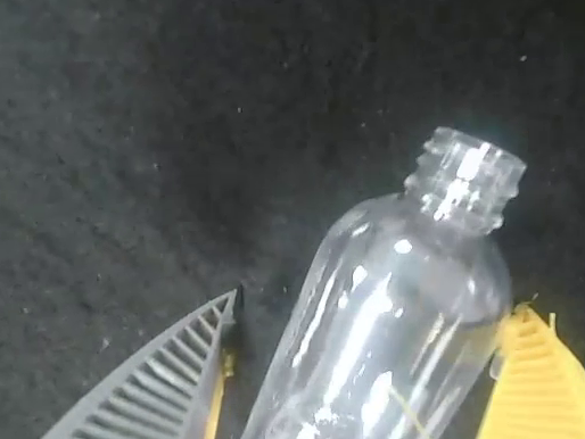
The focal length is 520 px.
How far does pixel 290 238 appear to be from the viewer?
0.457 ft

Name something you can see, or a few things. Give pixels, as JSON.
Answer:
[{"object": "clear bottle", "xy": [402, 253]}]

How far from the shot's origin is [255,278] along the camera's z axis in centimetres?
14.4

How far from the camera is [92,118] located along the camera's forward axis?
13.3 cm

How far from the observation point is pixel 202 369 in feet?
0.343

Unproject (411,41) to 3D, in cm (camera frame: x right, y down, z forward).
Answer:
(2.8, -4.1, 12.1)

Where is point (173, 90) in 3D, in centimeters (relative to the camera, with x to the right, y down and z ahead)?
(-2.9, -3.2, 12.9)

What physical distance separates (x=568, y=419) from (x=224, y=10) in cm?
11.0

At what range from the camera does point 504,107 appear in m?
0.124

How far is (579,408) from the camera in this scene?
0.092 meters

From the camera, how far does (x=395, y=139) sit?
0.422 feet

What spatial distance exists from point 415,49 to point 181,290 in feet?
0.292

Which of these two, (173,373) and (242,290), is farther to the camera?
(242,290)

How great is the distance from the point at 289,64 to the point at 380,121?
26mm

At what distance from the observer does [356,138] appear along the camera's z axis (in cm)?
12.9

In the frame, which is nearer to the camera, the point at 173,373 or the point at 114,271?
the point at 173,373

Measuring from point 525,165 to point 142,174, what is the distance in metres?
0.097
